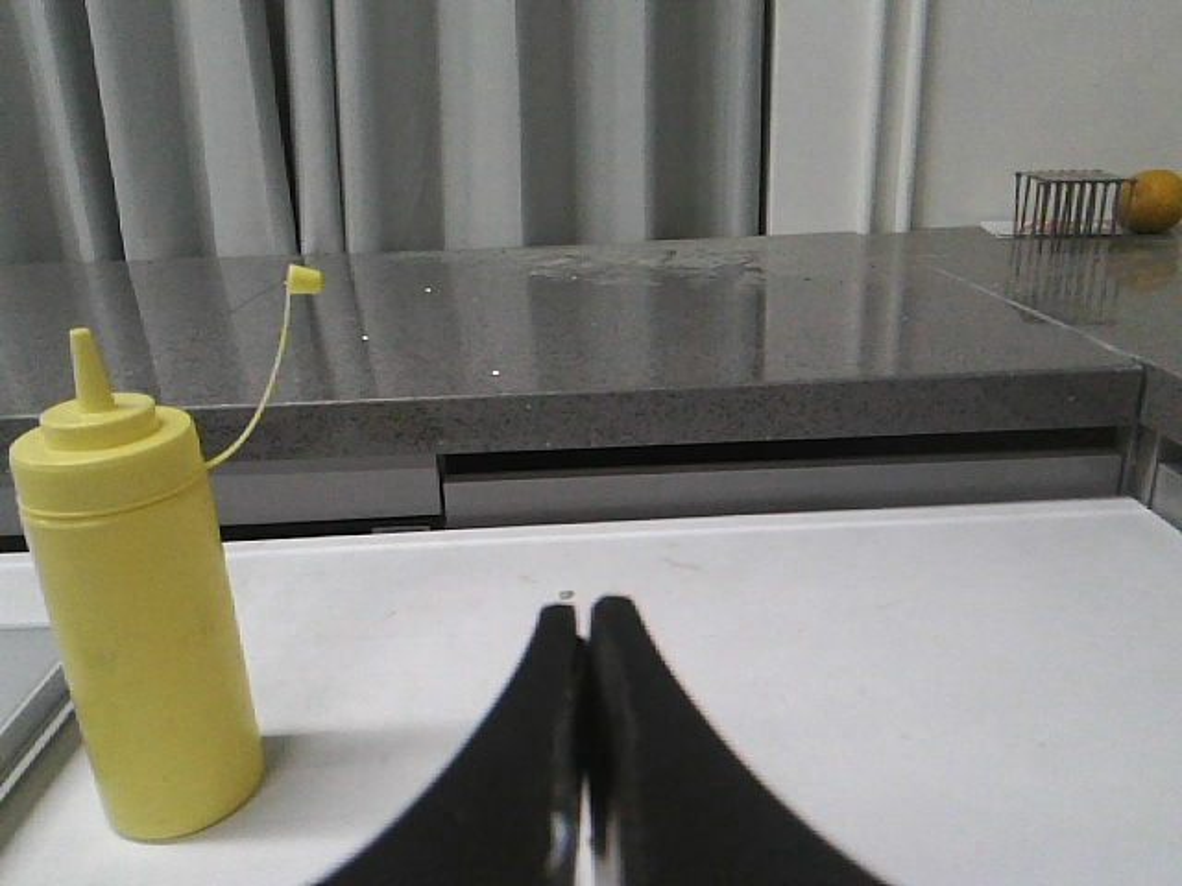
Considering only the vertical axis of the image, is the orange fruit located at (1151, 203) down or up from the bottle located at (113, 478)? up
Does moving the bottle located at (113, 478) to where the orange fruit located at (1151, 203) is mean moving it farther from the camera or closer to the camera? farther
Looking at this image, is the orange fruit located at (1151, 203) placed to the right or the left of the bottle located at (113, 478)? right
